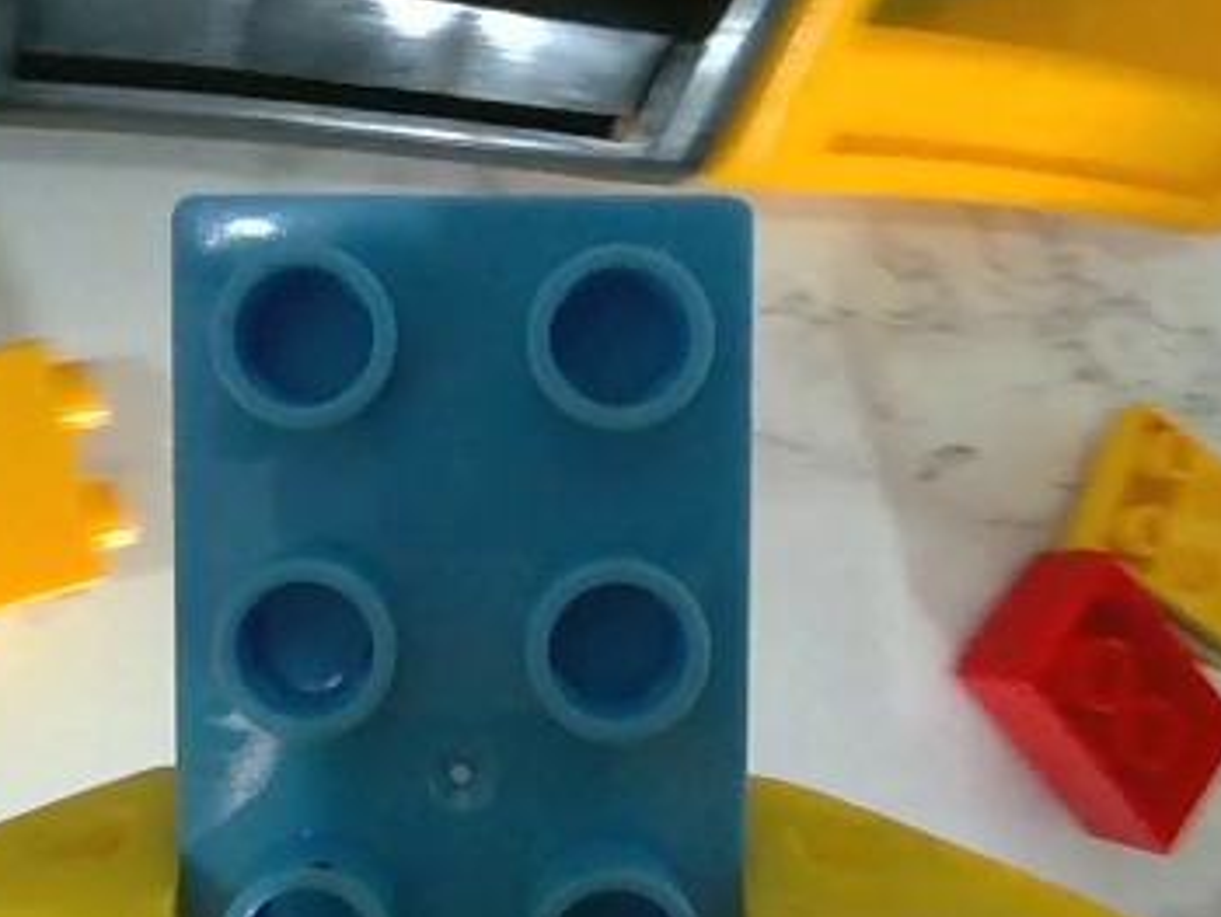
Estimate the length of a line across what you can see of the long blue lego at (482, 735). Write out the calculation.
Physical size ≈ 3.1 cm
Edges: (179, 735), (744, 735)
Apparent size = 744 − 179 = 565 px
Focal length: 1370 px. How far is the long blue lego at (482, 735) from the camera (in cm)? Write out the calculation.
Depth = focal length × physical size / apparent size = 1370 × 3.1 / 565 = 7.5 cm
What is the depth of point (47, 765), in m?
0.198
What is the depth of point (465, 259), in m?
0.072
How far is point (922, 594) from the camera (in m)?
0.259
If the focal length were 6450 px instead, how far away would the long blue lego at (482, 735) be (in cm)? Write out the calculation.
Depth = focal length × physical size / apparent size = 6450 × 3.1 / 565 = 35.4 cm
